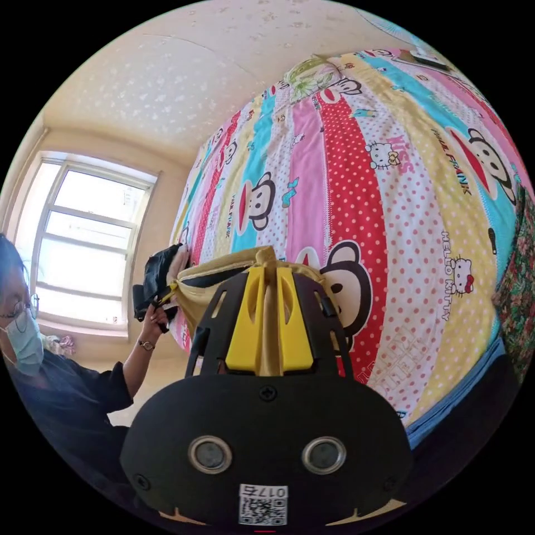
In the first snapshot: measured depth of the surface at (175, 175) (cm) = 136.0
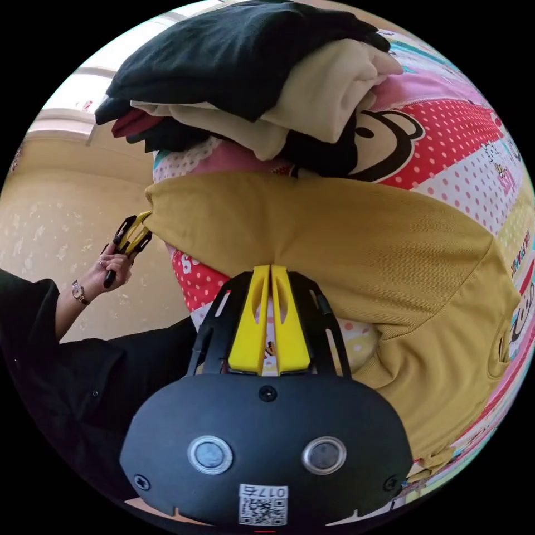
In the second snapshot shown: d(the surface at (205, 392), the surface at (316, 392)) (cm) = 3.8
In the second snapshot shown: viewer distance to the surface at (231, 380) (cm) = 4.7
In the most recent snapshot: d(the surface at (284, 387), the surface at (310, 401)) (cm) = 1.0
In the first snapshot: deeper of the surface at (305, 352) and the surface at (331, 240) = surface at (331, 240)
